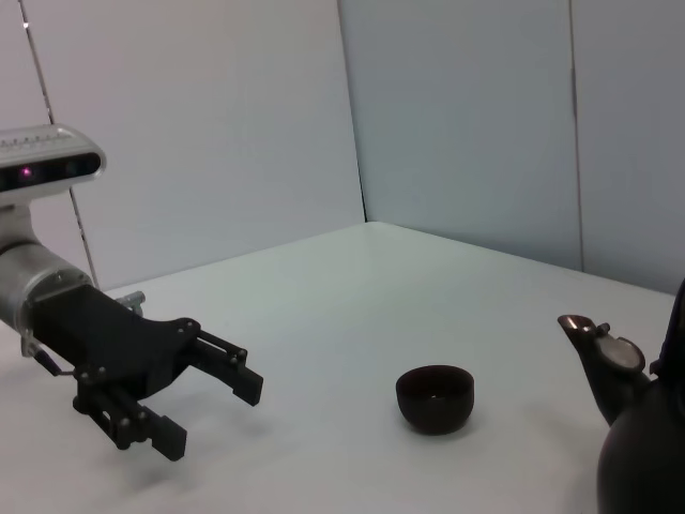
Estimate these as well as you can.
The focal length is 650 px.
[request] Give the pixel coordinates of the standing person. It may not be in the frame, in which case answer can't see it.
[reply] can't see it
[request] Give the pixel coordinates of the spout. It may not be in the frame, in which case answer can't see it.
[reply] (594,345)
